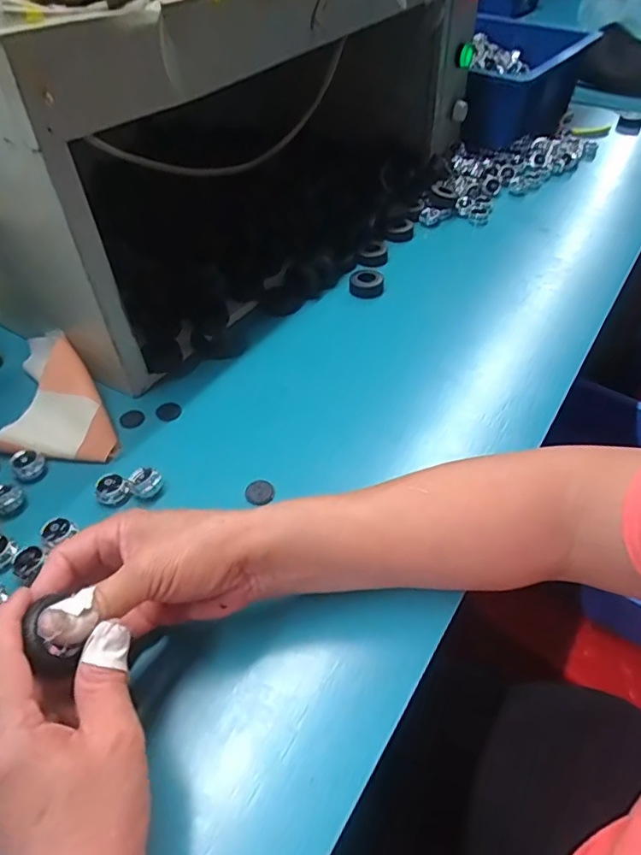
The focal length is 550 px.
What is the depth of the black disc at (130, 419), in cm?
49.4
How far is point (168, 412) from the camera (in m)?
0.494
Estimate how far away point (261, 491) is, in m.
0.412
